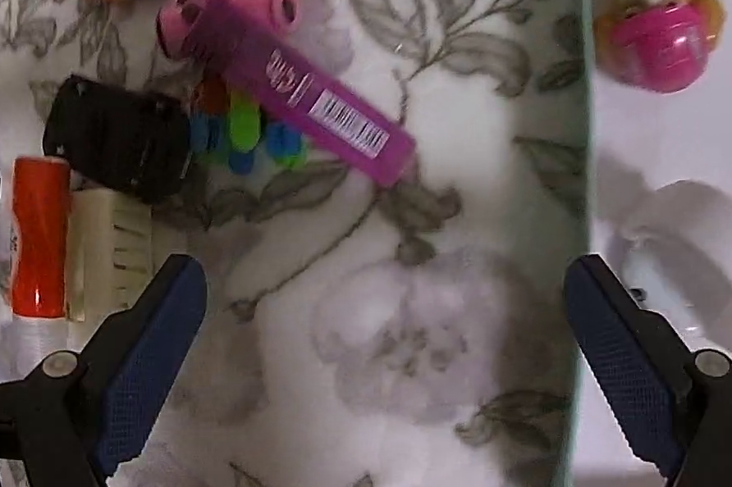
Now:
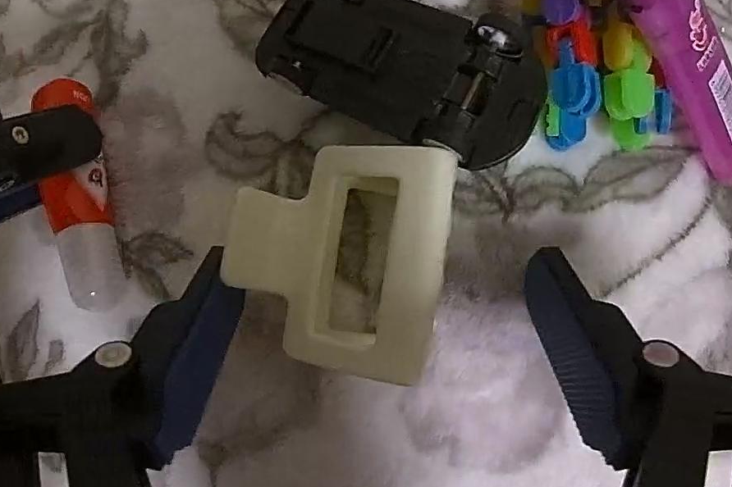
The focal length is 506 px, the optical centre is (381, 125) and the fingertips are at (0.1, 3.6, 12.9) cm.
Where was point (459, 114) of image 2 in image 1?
[139, 166]
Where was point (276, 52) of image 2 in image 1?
[49, 134]
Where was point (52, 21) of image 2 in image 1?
out of view
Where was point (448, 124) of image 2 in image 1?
[133, 172]
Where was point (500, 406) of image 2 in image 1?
[217, 372]
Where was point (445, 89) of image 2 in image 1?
[130, 149]
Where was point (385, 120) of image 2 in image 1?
[106, 174]
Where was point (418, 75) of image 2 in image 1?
[120, 141]
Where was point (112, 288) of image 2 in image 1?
out of view
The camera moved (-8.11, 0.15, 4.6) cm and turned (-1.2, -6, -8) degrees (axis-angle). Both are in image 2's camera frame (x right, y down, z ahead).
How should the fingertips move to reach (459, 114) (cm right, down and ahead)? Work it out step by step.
In image 1: (139, 166)
Lens distortion: too large to triangulate
Depth ≈ 11.1 cm
Right of the camera = (x - centre x) * depth / focal length = (459 - 381) * 11.1 / 506 = 1.7 cm
Down from the camera = (y - centre y) * depth / focal length = (114 - 125) * 11.1 / 506 = -0.2 cm
From the fingertips = (right, down, depth) - fingertips = (1.7, -0.2, 11.1) - (0.1, 3.6, 12.9) = (1.6, -3.8, -1.8) cm
Is that point where the fingertips would close? no
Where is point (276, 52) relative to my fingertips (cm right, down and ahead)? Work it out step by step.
In image 1: (49, 134)
Lens distortion: too large to triangulate
Depth ≈ 12.9 cm
Right of the camera = (x - centre x) * depth / focal length = (276 - 381) * 12.9 / 506 = -2.7 cm
Down from the camera = (y - centre y) * depth / focal length = (52 - 125) * 12.9 / 506 = -1.9 cm
From the fingertips = (right, down, depth) - fingertips = (-2.7, -1.9, 12.9) - (0.1, 3.6, 12.9) = (-2.8, -5.5, 0.0) cm
Is that point where the fingertips would close? no
